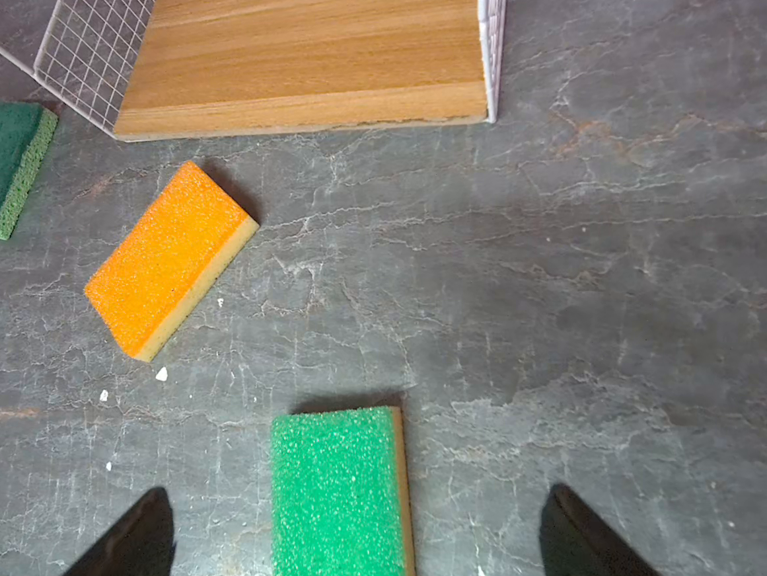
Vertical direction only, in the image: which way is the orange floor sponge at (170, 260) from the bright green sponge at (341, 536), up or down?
up

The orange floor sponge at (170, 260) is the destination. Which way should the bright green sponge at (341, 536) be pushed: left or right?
left

